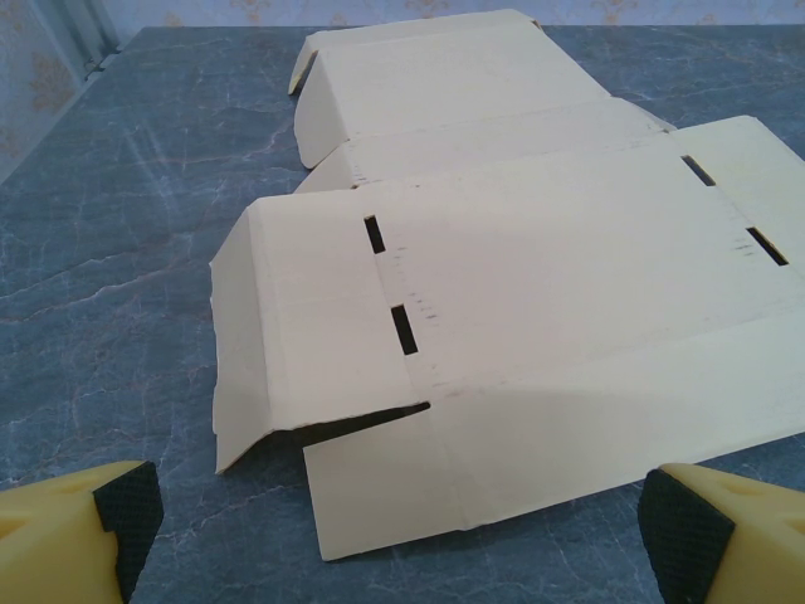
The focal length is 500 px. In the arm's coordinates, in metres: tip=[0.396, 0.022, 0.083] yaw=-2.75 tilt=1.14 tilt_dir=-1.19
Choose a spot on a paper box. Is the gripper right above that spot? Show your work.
Paper box: at (528, 290)
Going straight down, the gripper lands at: (405, 570)
Error right in the image ≈ 0.046 m
Error up in the image ≈ 0.084 m
Image right, in the arm's axes = (cos(yaw), sin(yaw)) = (cos(-2.75), sin(-2.75)) = (-0.924, -0.382)
Image up, in the arm's axes = (-sin(yaw), cos(yaw)) = (0.382, -0.924)
Move = error right × image right + error up × image up = 0.046 × (-0.924, -0.382) + 0.084 × (0.382, -0.924) = (-0.010, -0.095) m
Goal = tip + move = (0.396, 0.022) + (-0.010, -0.095) = (0.386, -0.073) m
Length of the move = √((-0.010)² + (-0.095)²) = 0.096 m
Lined up (within 0.02 m)? 0.096 ≥ 0.02, so no
